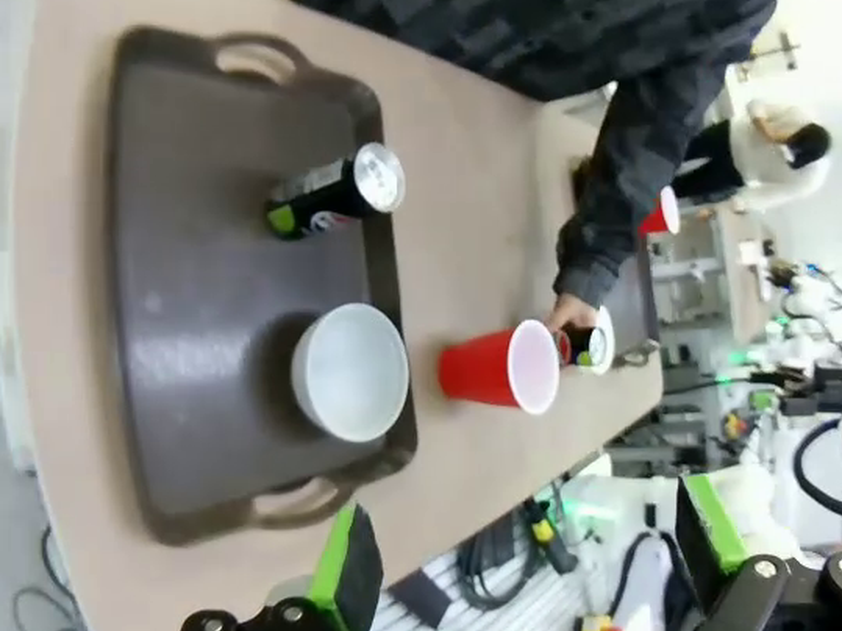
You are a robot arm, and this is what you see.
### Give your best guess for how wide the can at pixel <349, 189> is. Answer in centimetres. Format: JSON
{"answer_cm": 4.7}

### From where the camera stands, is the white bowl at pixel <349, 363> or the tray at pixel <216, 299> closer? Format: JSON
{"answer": "tray"}

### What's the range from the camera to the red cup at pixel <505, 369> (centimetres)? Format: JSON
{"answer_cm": 56.4}

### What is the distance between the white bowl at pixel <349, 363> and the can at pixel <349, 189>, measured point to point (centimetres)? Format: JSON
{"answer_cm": 17.5}

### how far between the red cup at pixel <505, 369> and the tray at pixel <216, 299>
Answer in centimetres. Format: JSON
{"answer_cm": 28.5}

